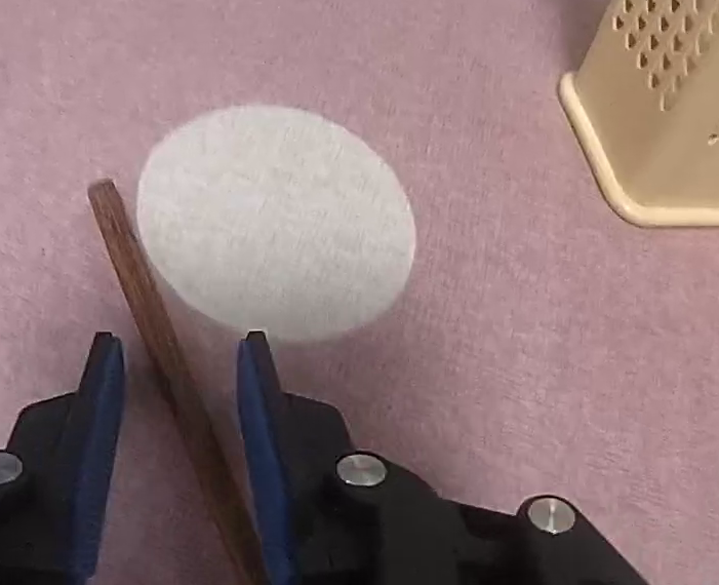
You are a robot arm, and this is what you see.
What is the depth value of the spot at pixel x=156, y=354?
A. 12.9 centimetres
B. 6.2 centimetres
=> A.
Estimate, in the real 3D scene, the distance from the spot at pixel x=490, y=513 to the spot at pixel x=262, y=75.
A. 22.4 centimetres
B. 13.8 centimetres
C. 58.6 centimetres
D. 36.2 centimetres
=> B.
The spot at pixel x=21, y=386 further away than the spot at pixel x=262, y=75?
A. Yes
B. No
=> B.
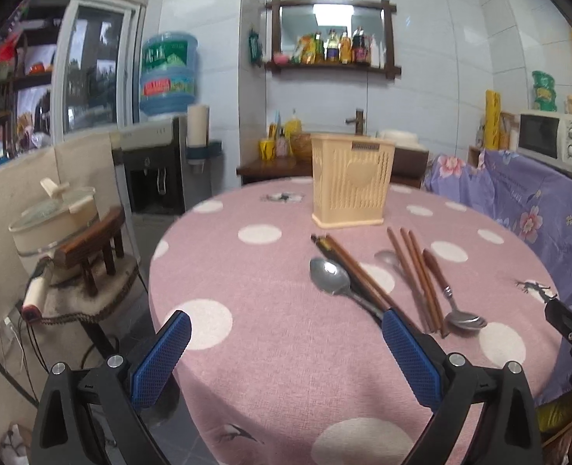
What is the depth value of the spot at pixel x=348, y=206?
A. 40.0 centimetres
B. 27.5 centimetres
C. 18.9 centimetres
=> A.
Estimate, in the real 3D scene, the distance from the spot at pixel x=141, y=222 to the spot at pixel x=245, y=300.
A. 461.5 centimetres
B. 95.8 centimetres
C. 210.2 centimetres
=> B.
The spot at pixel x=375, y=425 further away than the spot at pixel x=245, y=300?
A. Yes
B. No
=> B.
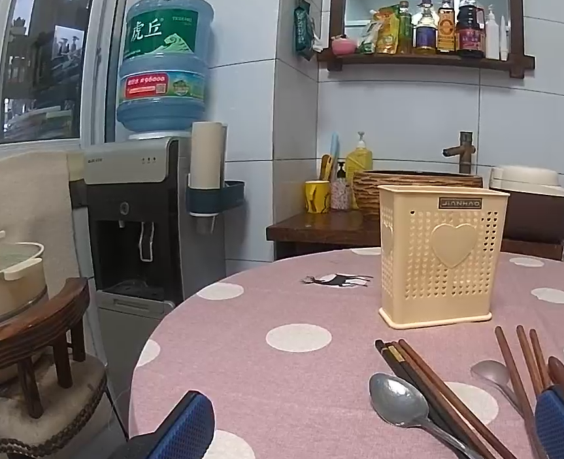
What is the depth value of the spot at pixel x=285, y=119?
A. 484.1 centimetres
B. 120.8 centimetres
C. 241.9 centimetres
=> B.
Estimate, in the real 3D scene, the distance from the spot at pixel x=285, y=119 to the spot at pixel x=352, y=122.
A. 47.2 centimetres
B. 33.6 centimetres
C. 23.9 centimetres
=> B.
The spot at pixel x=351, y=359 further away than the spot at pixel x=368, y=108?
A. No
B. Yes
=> A.
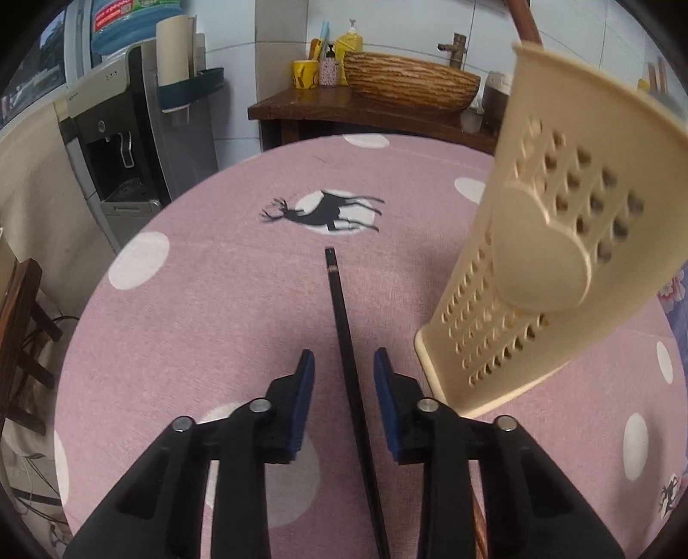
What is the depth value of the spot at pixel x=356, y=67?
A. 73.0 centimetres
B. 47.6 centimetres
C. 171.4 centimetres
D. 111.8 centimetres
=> B.
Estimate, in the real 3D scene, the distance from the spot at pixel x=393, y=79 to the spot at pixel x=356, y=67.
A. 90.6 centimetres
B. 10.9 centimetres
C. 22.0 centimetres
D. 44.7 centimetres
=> B.
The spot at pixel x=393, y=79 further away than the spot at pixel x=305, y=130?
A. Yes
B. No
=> B.
